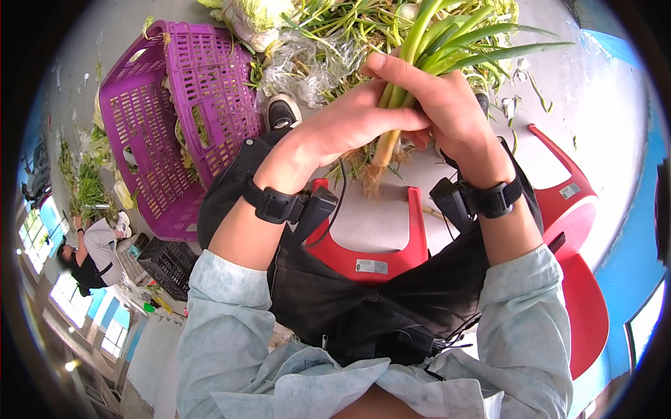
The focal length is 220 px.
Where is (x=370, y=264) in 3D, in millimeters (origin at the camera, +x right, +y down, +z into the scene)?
(61, 119, 489)

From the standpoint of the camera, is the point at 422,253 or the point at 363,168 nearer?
the point at 422,253

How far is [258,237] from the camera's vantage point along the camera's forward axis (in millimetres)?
229

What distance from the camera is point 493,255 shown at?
229 millimetres

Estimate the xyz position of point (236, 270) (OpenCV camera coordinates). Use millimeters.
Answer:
(-126, 67, 222)

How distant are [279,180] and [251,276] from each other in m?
0.123

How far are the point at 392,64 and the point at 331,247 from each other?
0.461 meters

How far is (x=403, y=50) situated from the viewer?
0.473ft

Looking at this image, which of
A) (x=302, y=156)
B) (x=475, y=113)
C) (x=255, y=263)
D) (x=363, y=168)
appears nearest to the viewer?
(x=475, y=113)

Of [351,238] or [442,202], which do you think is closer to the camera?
[442,202]

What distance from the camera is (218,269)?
213 mm

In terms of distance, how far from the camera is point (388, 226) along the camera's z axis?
0.955 metres

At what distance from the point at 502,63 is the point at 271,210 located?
0.844 metres

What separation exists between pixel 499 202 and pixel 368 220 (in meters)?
0.757

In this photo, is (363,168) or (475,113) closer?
(475,113)

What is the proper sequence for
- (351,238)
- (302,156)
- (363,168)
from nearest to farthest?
1. (302,156)
2. (363,168)
3. (351,238)

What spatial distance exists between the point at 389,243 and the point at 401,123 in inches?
34.66

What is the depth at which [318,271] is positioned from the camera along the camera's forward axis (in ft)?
1.207

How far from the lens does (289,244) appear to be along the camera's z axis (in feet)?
1.091

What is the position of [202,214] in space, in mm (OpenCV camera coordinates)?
(-227, 1, 291)

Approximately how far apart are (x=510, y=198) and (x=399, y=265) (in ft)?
1.190

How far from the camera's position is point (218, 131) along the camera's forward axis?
456mm

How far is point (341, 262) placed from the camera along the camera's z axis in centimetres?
49.9
